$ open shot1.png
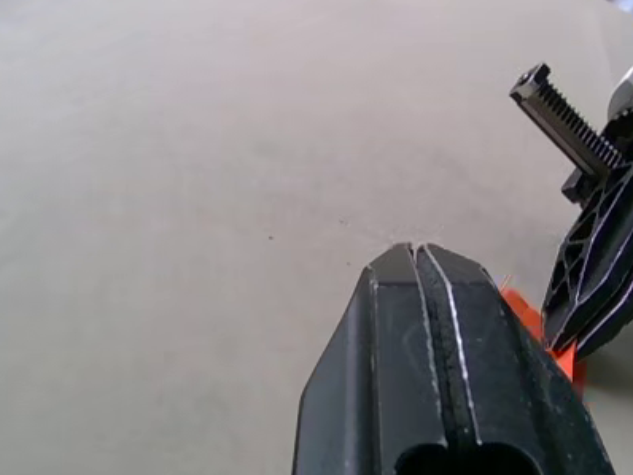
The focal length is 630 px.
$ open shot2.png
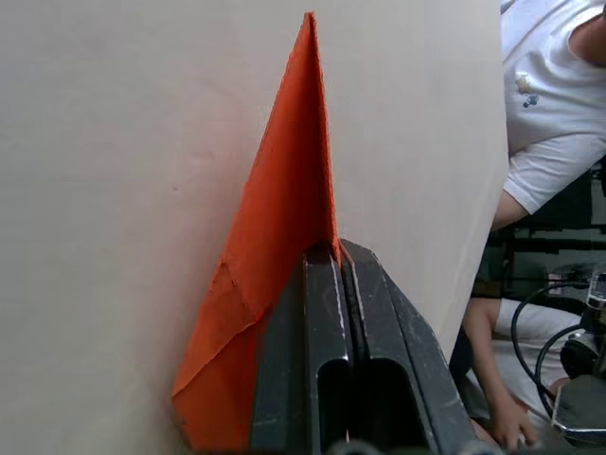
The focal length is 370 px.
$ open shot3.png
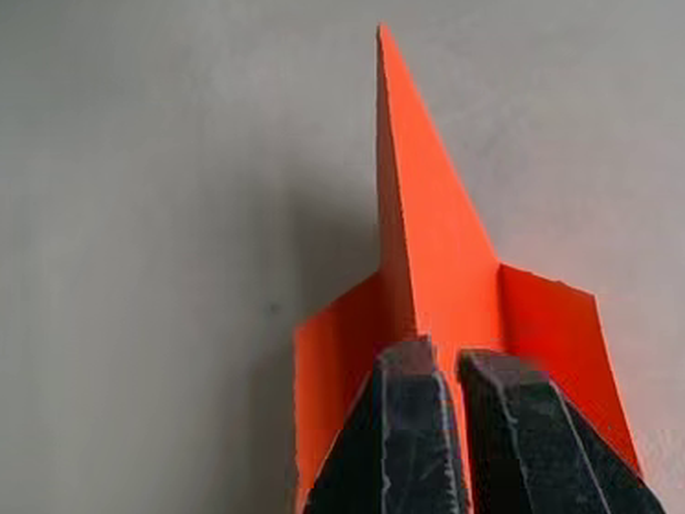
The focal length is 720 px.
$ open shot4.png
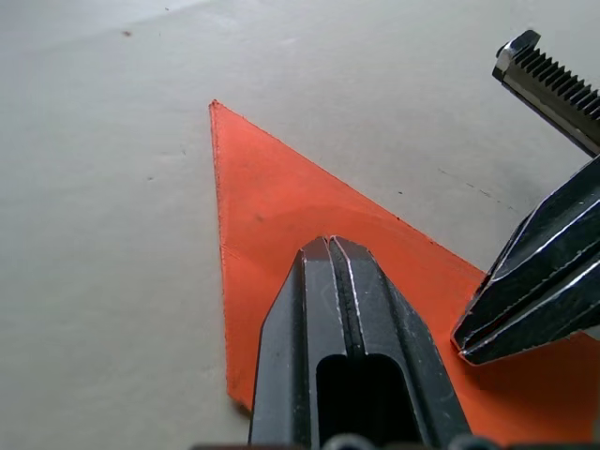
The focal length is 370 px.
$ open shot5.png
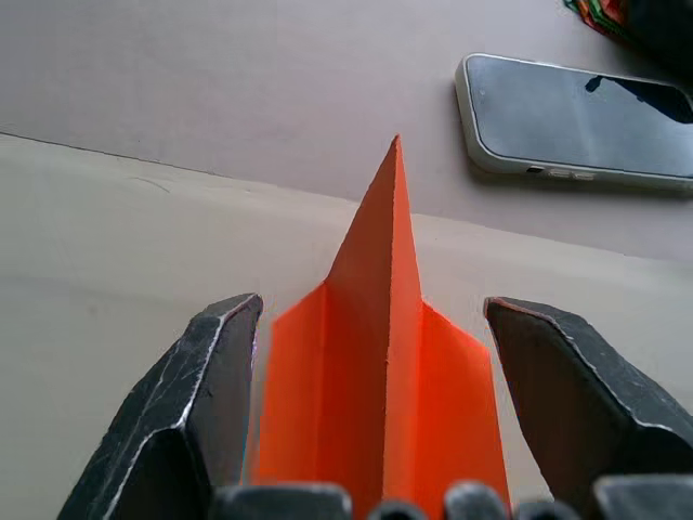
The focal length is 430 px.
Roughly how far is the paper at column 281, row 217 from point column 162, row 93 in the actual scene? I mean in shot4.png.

Approx. 0.066 m

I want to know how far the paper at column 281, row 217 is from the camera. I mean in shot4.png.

Approx. 0.104 m

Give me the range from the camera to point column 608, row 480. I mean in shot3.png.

Approx. 0.067 m

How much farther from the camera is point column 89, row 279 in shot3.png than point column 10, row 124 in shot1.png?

0.034 m

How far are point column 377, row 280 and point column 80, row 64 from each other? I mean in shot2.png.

Approx. 0.075 m

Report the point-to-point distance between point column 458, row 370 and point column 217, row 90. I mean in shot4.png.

Approx. 0.118 m

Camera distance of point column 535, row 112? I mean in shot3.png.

Approx. 0.205 m

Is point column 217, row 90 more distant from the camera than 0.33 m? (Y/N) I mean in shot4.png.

N

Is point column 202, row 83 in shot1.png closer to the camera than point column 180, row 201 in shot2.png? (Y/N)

N

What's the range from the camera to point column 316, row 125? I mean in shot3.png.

Approx. 0.223 m

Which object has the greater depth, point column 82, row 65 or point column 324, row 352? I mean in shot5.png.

Point column 82, row 65

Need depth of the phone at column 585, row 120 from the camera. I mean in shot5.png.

Approx. 0.202 m

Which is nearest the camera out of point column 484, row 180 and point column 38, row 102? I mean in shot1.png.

Point column 38, row 102

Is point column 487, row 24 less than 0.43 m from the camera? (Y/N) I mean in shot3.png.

Y

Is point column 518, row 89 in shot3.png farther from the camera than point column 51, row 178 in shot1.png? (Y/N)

Y

